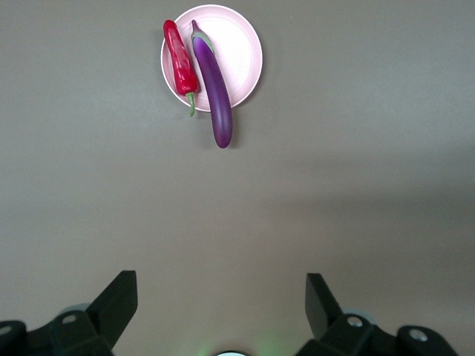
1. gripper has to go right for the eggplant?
no
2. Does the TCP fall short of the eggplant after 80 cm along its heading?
no
